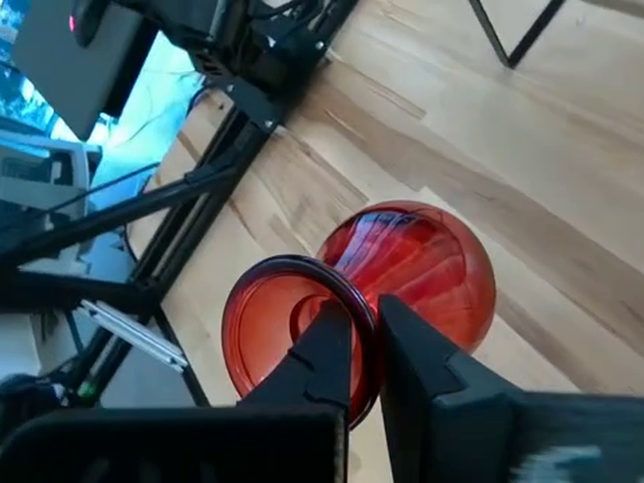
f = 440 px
**Question:** Order the surface at x=40, y=51 and the red vase at x=411, y=290 by distance to the camera: which is closest?
**Answer:** red vase at x=411, y=290

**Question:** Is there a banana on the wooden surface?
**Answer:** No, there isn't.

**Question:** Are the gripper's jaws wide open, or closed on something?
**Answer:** Closed on something

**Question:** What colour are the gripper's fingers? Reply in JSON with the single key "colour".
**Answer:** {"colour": "black"}

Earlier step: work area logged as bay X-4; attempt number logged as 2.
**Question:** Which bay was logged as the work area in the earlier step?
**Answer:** The work area was logged as bay X-4.

**Question:** Compute the depth of the surface at x=301, y=242 in camera coordinates. Use cm. Number only.
**Answer:** 48.5

